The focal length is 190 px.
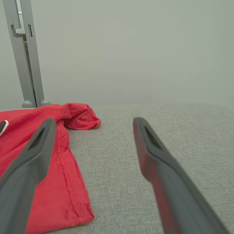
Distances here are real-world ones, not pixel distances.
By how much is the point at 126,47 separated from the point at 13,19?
36.3 cm

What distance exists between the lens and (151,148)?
0.088 m

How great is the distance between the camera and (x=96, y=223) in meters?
0.198

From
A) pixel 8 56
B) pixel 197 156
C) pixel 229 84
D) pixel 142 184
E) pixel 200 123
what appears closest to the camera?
pixel 142 184

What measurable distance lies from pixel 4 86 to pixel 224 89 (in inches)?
31.73

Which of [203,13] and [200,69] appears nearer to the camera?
[203,13]

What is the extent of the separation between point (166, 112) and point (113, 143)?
15.9 cm

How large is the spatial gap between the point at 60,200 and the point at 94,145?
10.3 cm

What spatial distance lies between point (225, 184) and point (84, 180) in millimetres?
174

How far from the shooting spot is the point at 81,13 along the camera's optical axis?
0.559 m

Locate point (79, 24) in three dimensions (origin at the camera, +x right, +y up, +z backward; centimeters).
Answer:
(-11.4, 28.7, -57.4)

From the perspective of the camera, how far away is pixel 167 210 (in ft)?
0.233

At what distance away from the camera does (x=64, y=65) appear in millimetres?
633

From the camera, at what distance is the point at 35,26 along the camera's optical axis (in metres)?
0.556

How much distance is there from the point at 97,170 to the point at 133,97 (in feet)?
1.676

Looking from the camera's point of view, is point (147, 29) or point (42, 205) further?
point (147, 29)

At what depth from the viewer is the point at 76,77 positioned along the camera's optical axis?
0.664 m

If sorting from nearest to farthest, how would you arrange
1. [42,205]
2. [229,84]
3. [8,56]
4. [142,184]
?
[42,205] < [142,184] < [8,56] < [229,84]

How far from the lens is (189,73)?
28.29 inches

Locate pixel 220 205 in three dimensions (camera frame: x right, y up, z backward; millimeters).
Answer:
(114, -98, -236)

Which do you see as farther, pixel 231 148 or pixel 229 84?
pixel 229 84

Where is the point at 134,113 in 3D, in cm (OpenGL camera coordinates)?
(3.5, 0.7, -39.6)

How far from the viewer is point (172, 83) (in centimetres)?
73.2
